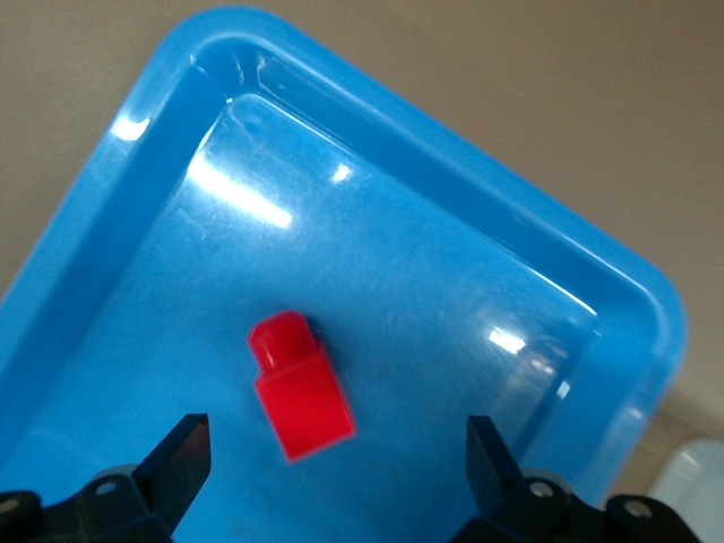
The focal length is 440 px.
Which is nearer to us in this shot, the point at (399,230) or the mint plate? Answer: not visible
Determine whether the point at (5,160) is positioned at a distance of less than 6 inches from the camera. True or false? Answer: false
How much distance separates the camera from the point at (186,411)? Answer: approximately 8.1 inches
Is there a blue tray in view? True or false? Answer: true
Can the camera see the red block right now? True or false? Answer: true
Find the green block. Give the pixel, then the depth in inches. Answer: not visible
